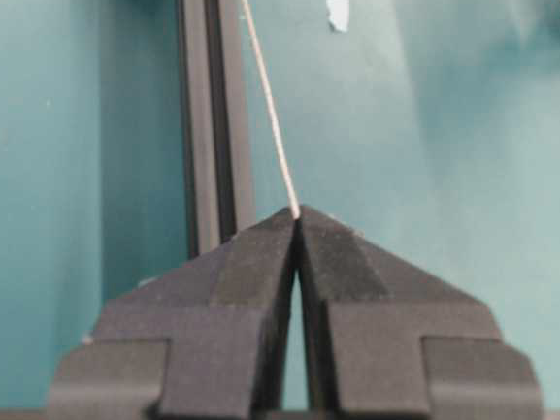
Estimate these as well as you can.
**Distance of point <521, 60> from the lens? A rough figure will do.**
approx. 31 cm

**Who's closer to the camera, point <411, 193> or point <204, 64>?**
point <204, 64>

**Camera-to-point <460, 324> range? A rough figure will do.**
approx. 9 cm

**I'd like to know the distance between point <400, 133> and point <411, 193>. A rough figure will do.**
approx. 3 cm

